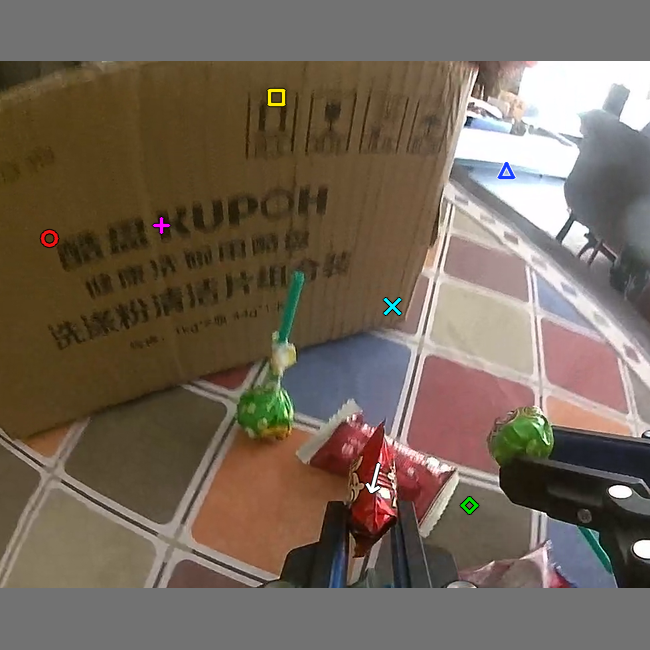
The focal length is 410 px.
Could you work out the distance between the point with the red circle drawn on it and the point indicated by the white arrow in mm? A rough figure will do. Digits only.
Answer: 135
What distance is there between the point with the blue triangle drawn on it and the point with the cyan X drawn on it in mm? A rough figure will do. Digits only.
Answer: 3014
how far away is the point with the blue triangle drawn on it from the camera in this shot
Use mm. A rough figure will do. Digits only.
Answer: 2686
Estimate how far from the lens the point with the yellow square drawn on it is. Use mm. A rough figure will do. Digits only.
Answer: 120
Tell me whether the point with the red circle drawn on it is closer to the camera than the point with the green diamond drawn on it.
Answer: Yep.
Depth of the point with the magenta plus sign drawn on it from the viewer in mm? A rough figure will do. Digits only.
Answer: 135
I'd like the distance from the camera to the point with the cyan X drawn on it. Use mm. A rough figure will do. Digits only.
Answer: 221
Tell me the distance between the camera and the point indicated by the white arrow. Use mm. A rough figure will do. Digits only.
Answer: 106
